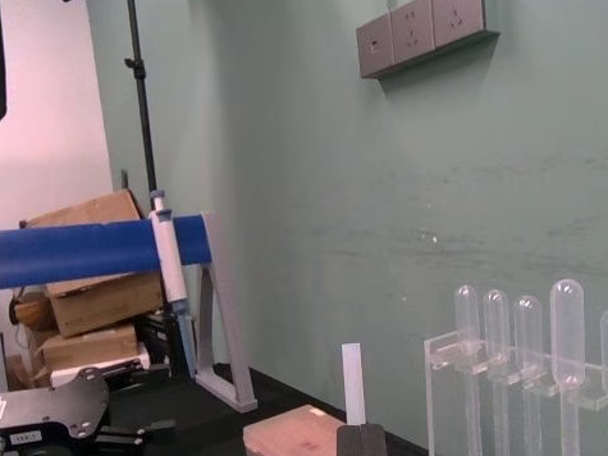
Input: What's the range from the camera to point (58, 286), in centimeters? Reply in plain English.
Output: I'd estimate 170.6 cm.
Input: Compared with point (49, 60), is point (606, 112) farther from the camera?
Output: Nope.
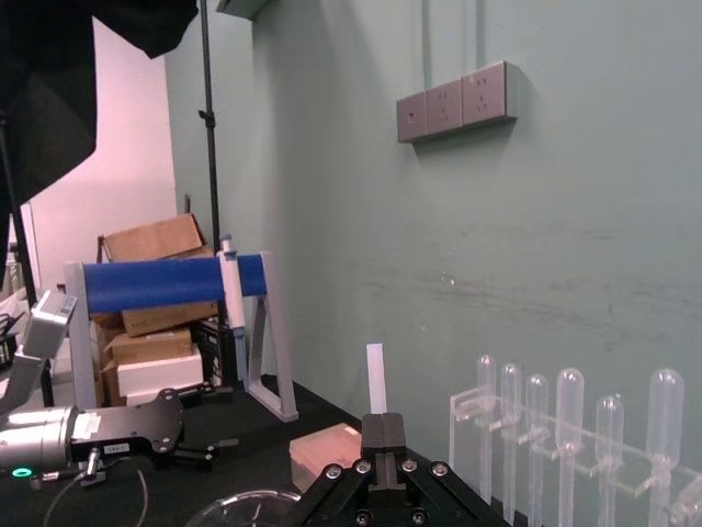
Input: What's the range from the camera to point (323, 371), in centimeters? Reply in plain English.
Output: I'd estimate 132.4 cm.
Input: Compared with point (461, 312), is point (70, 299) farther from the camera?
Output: Nope.
